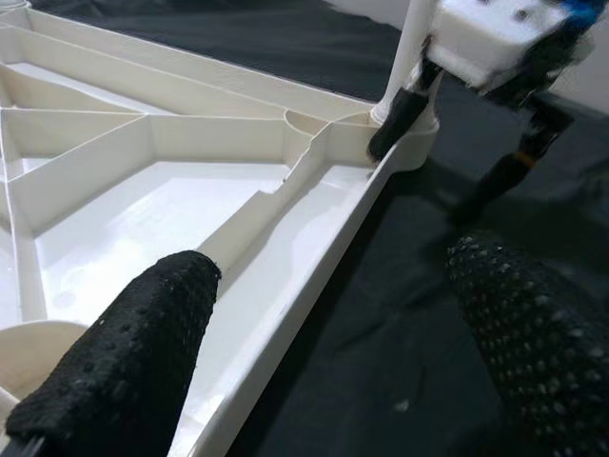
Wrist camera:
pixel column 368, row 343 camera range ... 19.4 centimeters
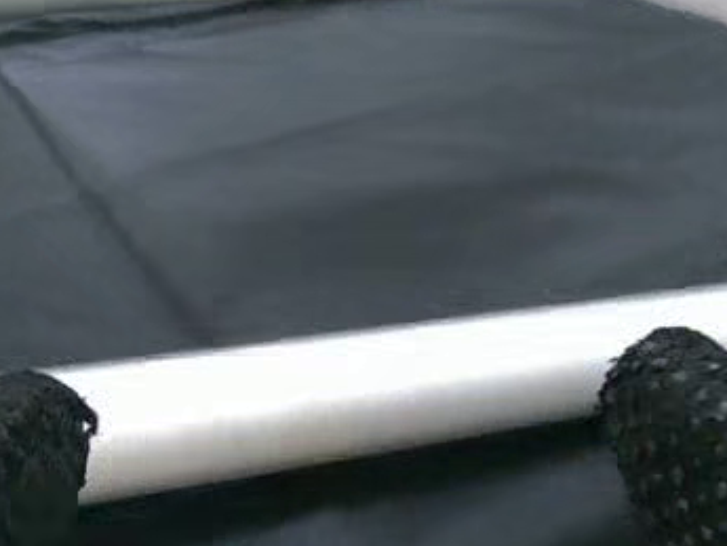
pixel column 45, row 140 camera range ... 47.7 centimeters
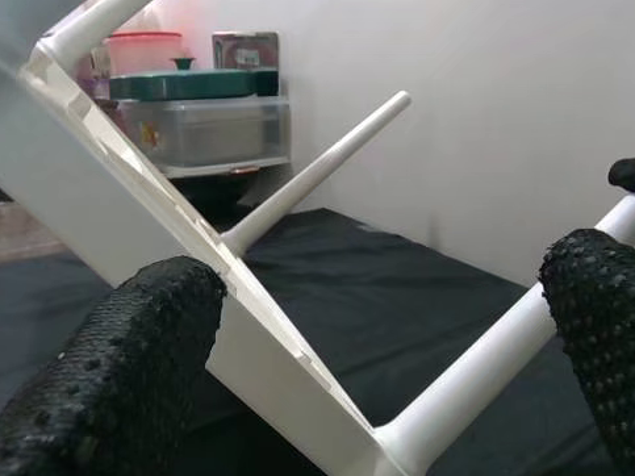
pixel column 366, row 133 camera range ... 78.7 centimeters
